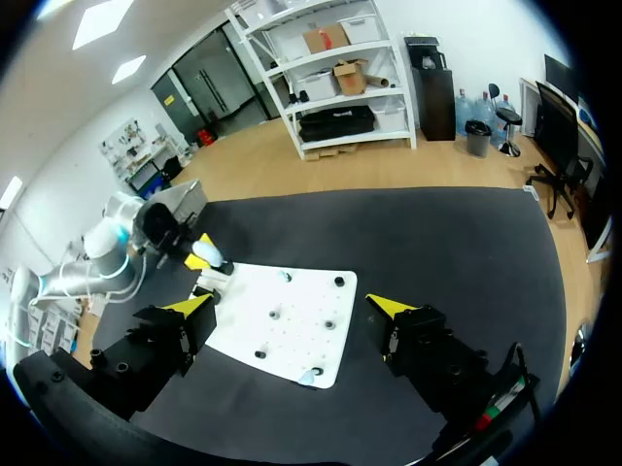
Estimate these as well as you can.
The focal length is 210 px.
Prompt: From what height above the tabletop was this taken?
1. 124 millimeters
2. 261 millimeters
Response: 2

